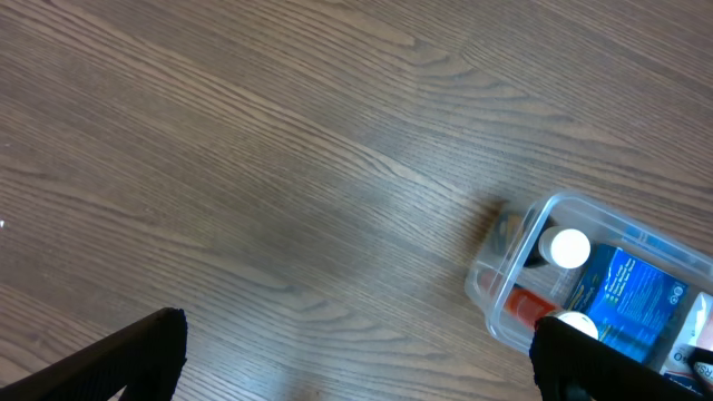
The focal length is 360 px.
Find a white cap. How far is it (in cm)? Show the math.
Position in the image: (565, 246)
Opposite edges: (564, 227), (564, 267)
Apparent span = 267 - 227 = 40 px
Actual span ~ 2.9 cm
Depth = focal length * actual span / apparent span = 360 * 2.9 / 40 = 26.1 cm
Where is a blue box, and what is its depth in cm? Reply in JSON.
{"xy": [627, 294], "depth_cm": 34.9}
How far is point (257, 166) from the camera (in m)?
0.36
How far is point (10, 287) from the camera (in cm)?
35.7
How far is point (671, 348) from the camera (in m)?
0.35
